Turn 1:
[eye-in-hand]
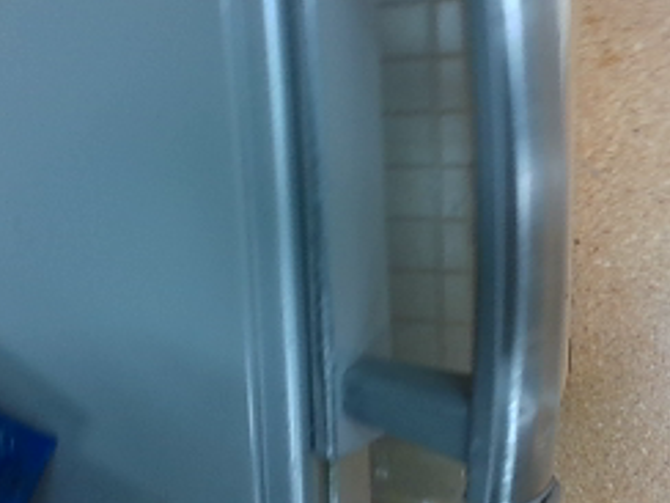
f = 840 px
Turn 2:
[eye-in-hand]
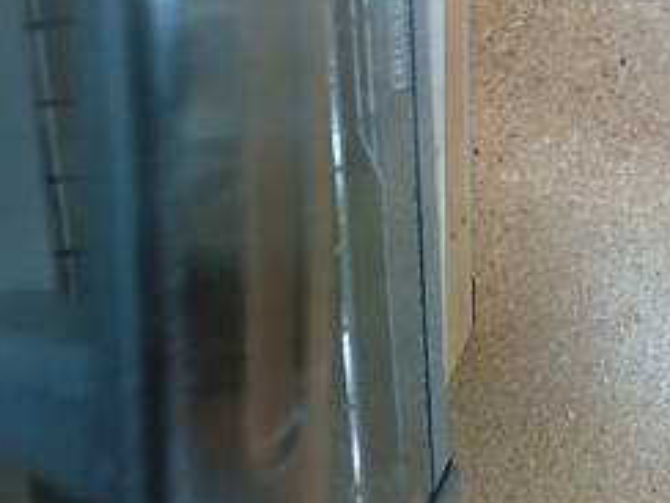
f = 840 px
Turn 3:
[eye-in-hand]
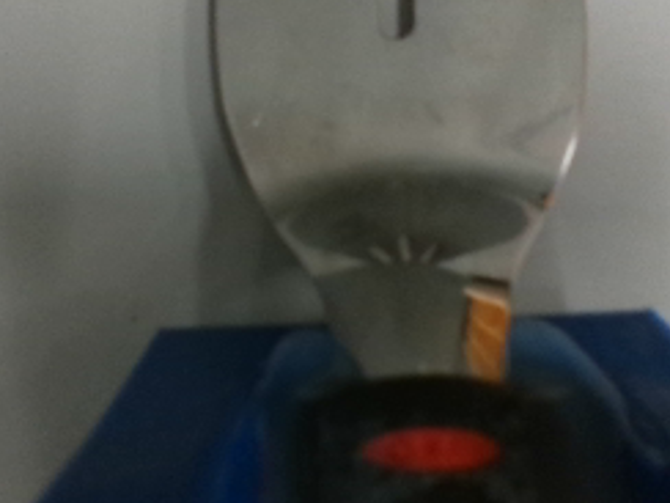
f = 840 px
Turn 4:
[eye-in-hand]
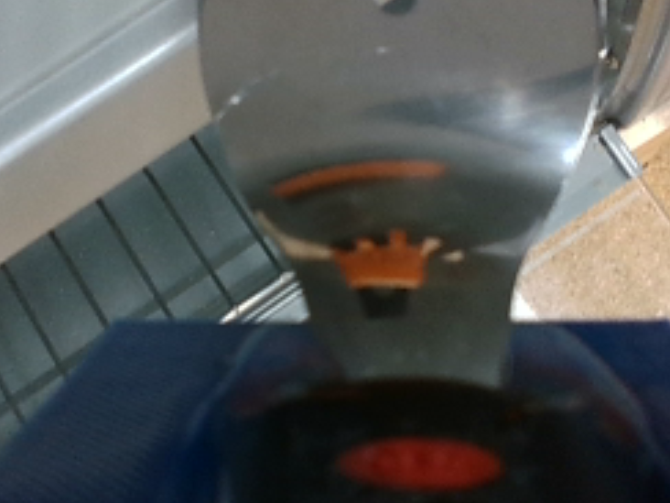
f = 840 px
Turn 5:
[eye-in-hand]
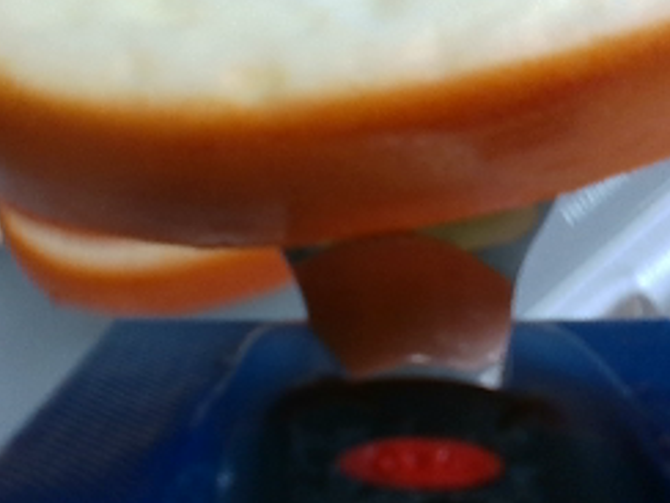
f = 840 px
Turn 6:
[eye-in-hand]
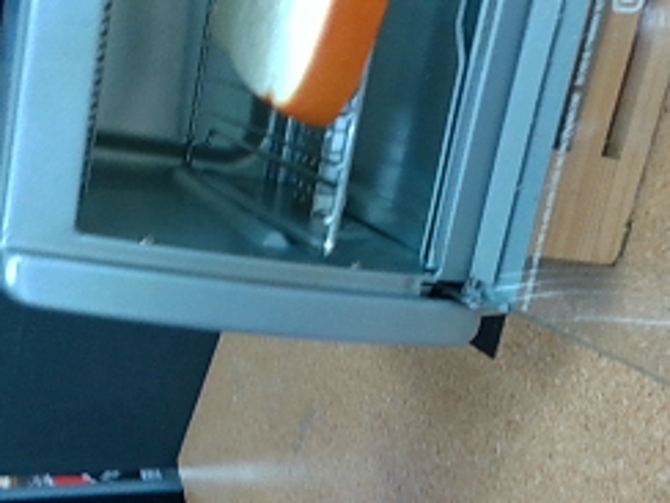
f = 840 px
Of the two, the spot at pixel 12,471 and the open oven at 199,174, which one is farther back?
Probably the spot at pixel 12,471.
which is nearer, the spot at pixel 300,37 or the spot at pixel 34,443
The spot at pixel 300,37.
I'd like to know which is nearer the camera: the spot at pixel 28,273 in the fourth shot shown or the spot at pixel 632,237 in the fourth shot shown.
The spot at pixel 28,273 in the fourth shot shown is nearer the lens.
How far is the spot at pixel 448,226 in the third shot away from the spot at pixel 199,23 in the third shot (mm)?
Around 40 mm, point to point.
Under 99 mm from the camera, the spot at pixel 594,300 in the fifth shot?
no
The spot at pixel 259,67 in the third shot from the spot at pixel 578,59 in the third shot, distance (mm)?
36 mm or so.
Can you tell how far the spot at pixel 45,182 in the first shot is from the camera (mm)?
Close to 196 mm.
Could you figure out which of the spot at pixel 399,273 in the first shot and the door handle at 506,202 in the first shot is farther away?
The spot at pixel 399,273 in the first shot.
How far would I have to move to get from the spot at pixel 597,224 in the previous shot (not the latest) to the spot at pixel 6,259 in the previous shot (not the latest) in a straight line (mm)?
Around 130 mm.
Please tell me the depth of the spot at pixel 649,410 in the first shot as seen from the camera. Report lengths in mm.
Approximately 400 mm.
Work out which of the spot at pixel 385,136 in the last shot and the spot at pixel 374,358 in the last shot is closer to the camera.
That's the spot at pixel 385,136 in the last shot.
